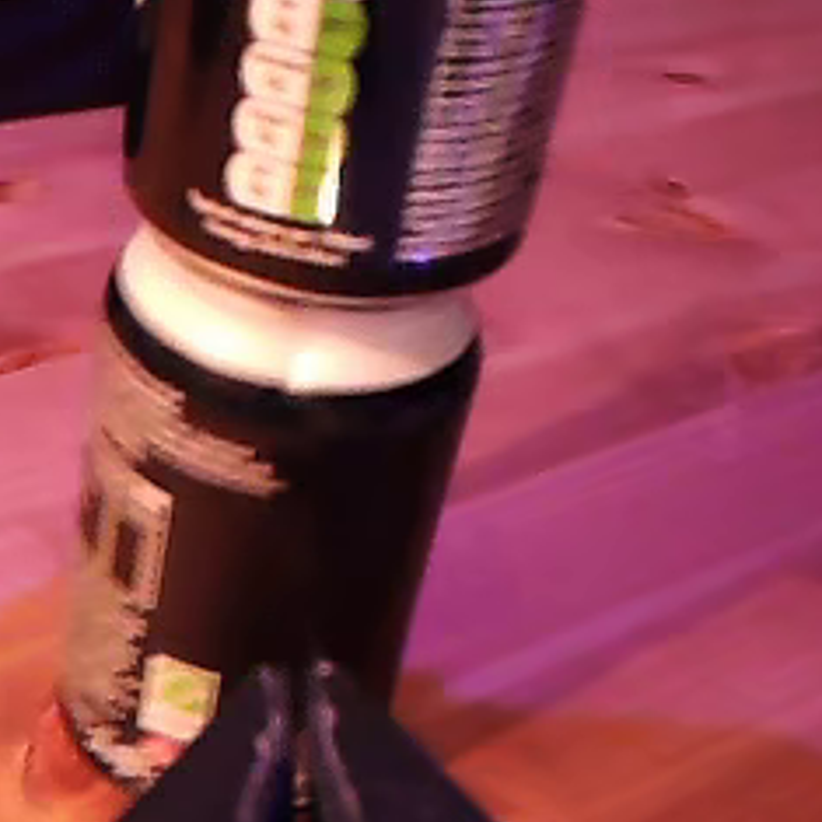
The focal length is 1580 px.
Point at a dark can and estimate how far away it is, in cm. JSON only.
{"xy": [271, 442], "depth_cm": 23.5}
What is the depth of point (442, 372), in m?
0.24
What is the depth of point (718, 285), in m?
0.50
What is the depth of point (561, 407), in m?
0.43
